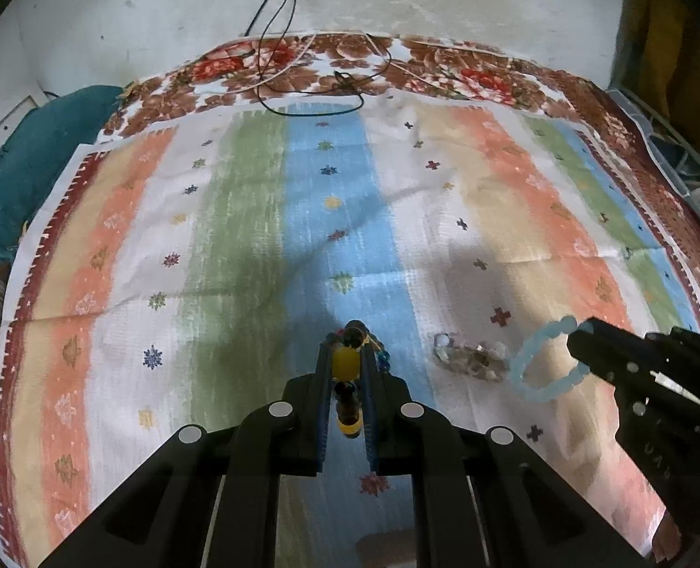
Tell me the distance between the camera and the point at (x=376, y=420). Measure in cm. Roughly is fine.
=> 7 centimetres
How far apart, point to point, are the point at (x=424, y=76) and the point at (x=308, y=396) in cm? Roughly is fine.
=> 72 centimetres
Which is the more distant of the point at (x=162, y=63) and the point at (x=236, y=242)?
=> the point at (x=162, y=63)
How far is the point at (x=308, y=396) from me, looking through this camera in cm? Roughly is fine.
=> 8 centimetres
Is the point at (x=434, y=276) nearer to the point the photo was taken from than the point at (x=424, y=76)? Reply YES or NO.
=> YES
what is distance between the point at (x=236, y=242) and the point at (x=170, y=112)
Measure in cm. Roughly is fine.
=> 46 centimetres
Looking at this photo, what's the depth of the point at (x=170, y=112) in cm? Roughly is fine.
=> 47 centimetres
